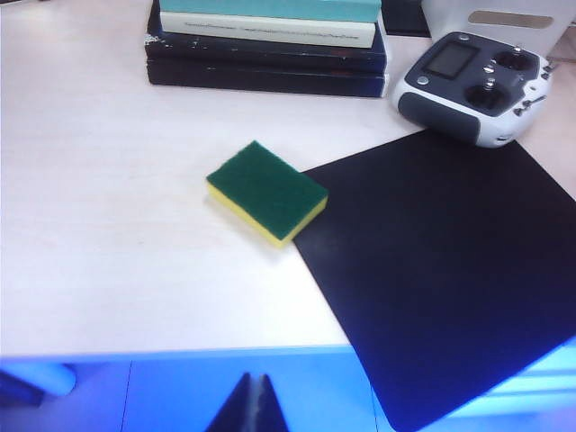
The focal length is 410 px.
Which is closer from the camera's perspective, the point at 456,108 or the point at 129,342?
the point at 129,342

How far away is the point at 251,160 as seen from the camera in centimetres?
41.4

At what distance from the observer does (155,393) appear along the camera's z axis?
1009 millimetres

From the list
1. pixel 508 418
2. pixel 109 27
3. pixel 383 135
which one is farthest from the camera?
pixel 508 418

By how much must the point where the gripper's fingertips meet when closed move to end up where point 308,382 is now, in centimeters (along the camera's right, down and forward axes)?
(4.1, 39.1, 96.5)

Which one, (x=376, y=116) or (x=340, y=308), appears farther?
(x=376, y=116)

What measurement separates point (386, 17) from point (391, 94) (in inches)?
7.82

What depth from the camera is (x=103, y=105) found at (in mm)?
474

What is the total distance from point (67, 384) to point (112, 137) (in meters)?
0.803

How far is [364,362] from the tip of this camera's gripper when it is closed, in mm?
274

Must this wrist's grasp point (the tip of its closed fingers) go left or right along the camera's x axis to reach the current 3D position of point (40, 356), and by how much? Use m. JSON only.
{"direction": "left", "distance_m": 0.194}

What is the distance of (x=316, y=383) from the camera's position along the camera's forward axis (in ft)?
3.480

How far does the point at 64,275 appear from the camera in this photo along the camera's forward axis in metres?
0.363

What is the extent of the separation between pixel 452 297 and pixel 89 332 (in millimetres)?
321

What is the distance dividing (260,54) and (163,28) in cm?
11.5

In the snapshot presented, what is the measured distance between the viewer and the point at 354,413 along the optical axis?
1.028m

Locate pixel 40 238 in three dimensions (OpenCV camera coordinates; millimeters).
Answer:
(-235, 20, 379)

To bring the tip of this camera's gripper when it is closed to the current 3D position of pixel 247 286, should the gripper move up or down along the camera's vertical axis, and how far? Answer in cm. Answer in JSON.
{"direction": "down", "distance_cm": 2.6}

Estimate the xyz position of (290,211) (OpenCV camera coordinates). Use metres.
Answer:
(-0.005, -0.005, 0.387)

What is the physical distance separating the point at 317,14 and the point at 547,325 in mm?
407

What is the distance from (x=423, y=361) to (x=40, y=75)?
526 mm

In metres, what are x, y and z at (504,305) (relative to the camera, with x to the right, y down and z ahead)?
(0.196, 0.083, 0.386)

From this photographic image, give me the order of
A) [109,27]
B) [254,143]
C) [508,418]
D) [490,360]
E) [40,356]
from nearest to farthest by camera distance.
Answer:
[40,356] → [490,360] → [254,143] → [109,27] → [508,418]

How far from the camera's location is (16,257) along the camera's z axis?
14.44 inches

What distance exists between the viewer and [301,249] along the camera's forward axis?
0.396 m

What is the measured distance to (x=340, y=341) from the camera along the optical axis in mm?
355
